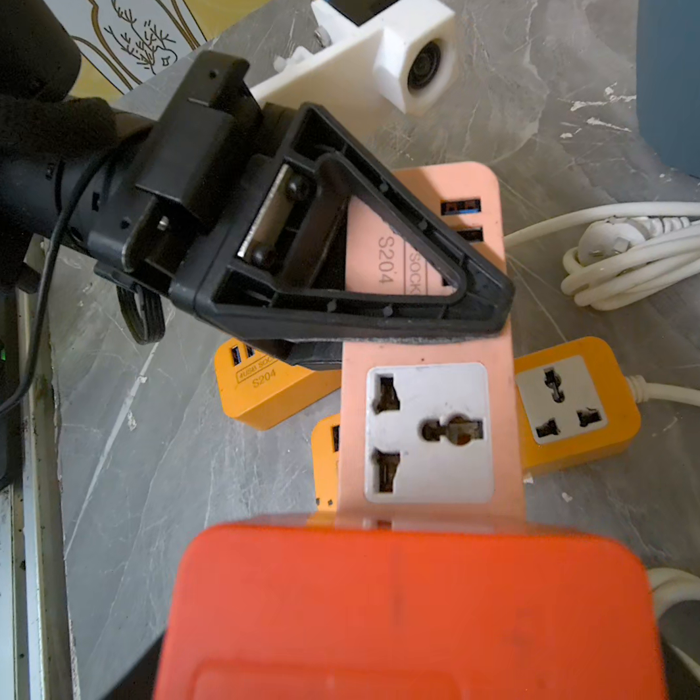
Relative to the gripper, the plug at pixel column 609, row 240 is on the right.
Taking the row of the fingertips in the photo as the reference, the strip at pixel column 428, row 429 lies above it.
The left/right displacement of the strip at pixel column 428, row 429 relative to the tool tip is 7 mm right.
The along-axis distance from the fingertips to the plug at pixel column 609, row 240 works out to 181 mm.
